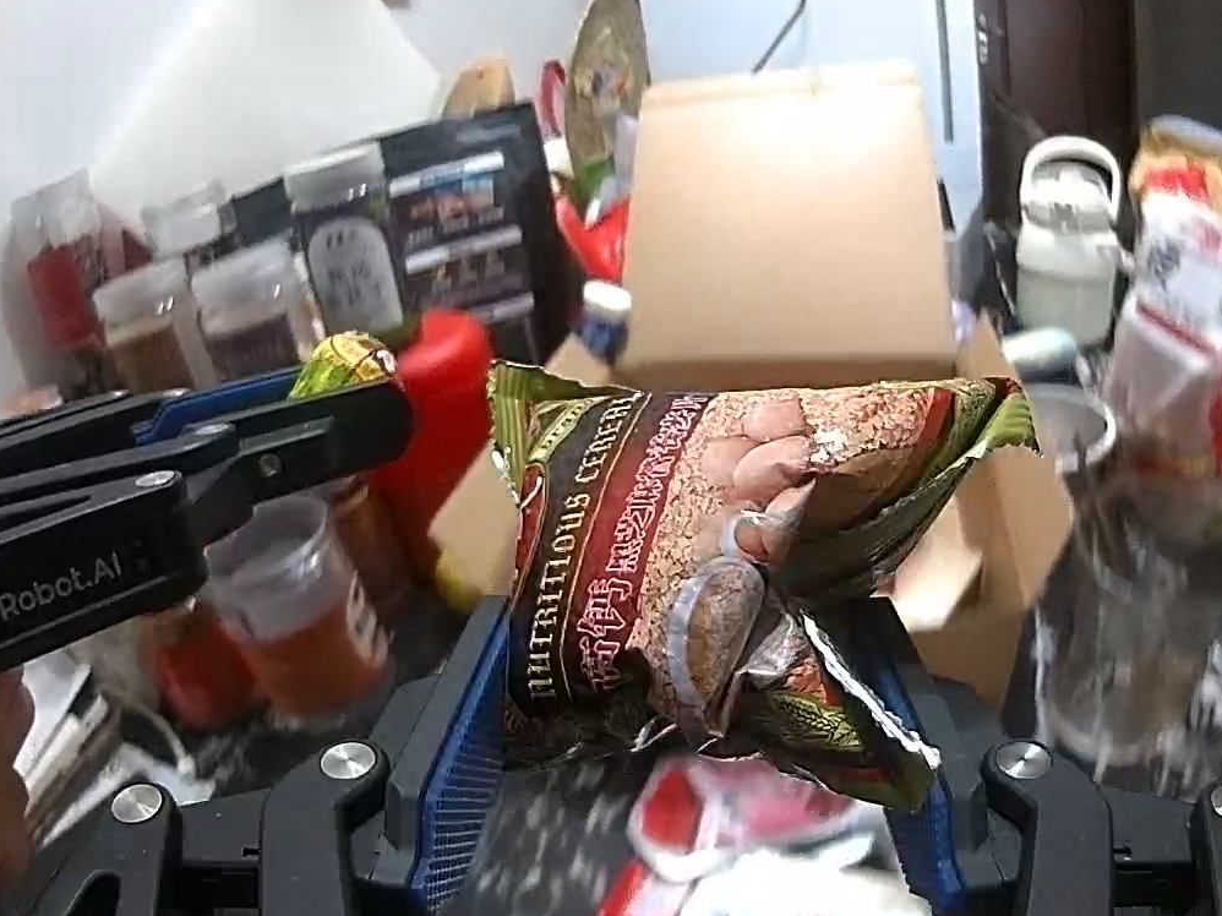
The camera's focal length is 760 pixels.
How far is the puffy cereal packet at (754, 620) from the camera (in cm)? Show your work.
Actual span ≈ 4.7 cm
Edge pixels: (750, 751), (762, 391)
Span in the image = sqrt((762 - 750)^2 + (751 - 391)^2) = 360 px
Depth = focal length * actual span / span in the image = 760 * 4.7 / 360 = 9.9 cm
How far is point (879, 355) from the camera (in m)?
0.481
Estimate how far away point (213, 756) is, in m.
0.337
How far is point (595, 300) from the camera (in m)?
0.501
